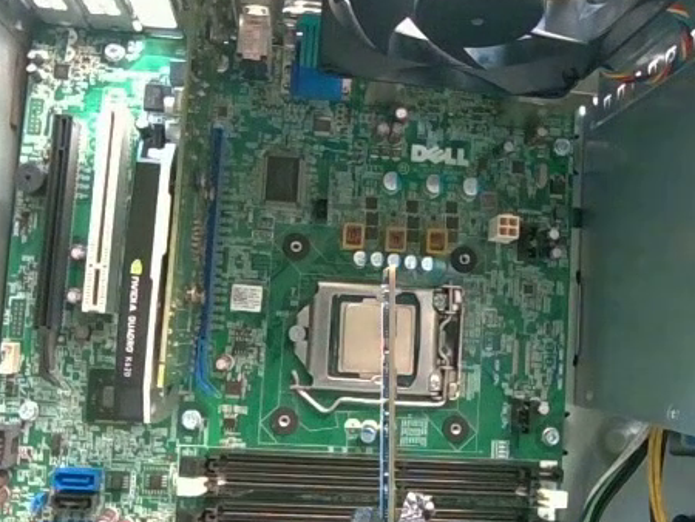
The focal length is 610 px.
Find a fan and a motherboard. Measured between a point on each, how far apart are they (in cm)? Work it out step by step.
Fan: at (478, 3), depth ≈ 17.2 cm
Motherboard: at (223, 196), depth ≈ 26.7 cm
Difference in the image plane ≈ 10.0 cm
Depth difference = 26.7 - 17.2 = 9.5 cm
Total distance = sqrt(difference in the image plane^2 + depth difference^2) = sqrt(10.0^2 + 9.5^2) = 13.8 cm
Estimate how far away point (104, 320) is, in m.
0.258
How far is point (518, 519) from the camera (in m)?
0.263
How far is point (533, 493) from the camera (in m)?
0.259
